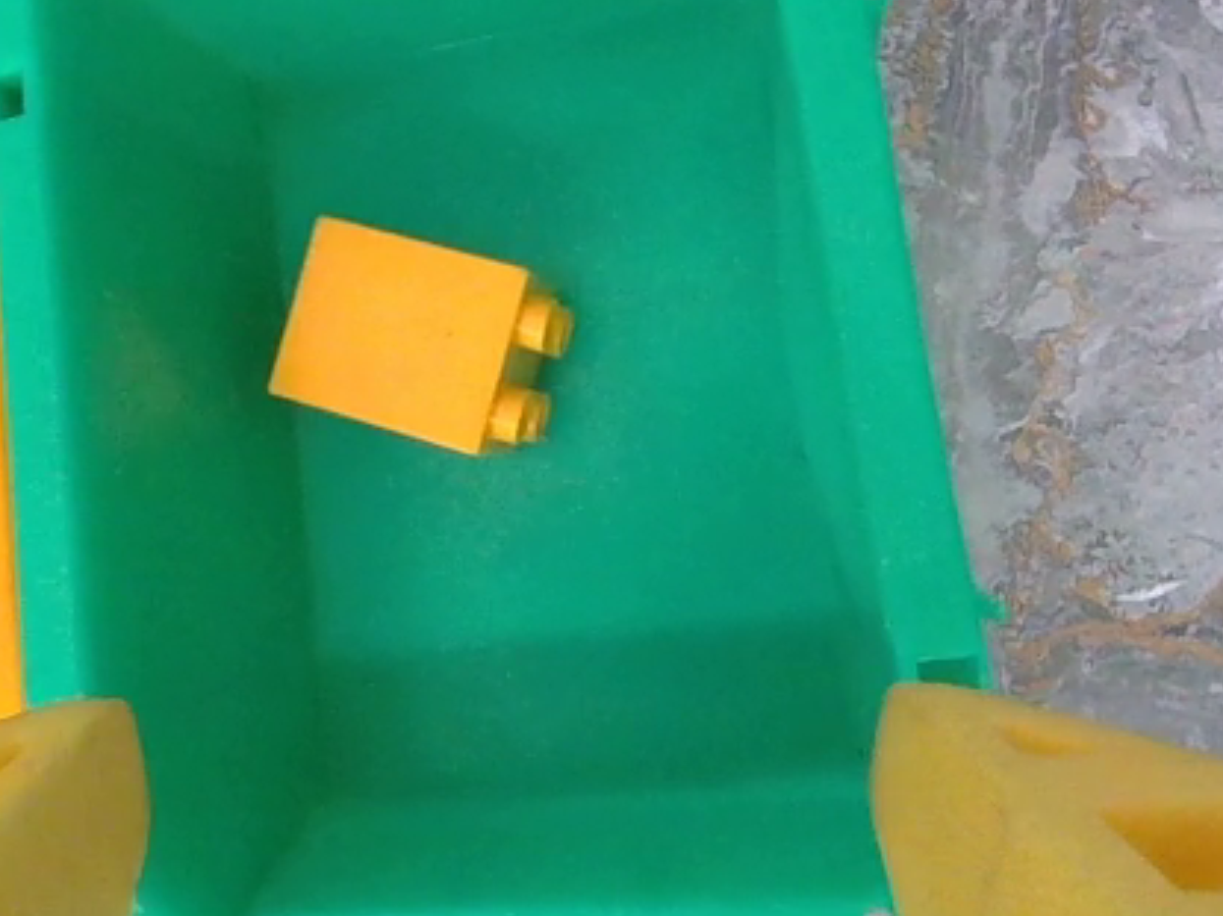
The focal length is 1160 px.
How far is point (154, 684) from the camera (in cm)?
16.2
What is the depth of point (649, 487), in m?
0.210
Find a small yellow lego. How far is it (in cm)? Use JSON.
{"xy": [416, 340], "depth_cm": 19.0}
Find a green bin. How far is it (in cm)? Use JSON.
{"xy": [508, 726], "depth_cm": 21.2}
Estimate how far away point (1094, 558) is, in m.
0.195
